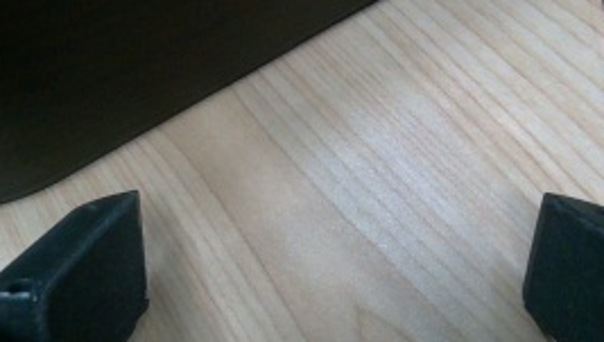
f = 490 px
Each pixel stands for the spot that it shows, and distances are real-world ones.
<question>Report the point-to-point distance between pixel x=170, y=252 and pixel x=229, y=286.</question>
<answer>1.5cm.</answer>
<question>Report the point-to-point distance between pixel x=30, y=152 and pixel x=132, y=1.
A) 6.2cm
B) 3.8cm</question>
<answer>B) 3.8cm</answer>
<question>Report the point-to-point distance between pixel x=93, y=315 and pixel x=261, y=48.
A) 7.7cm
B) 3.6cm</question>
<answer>A) 7.7cm</answer>
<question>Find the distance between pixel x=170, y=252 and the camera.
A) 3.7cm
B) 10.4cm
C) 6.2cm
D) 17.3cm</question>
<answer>B) 10.4cm</answer>
